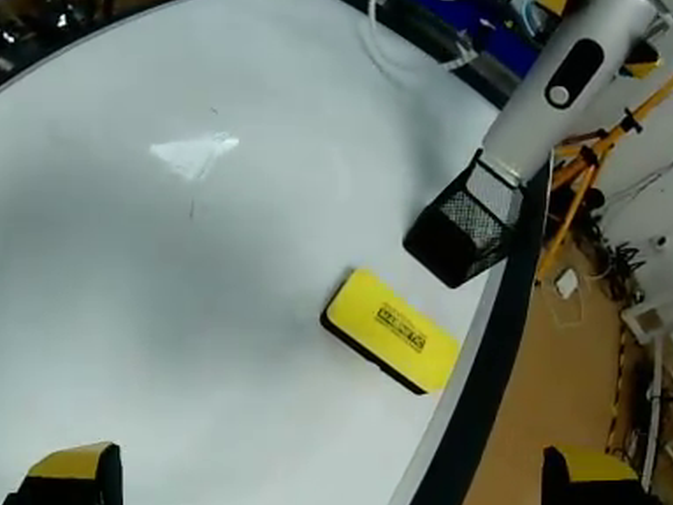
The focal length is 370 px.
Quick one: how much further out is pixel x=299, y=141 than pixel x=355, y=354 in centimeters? 8.8cm
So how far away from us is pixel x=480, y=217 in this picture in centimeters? 27.6cm
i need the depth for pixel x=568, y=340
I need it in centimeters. 157.8cm
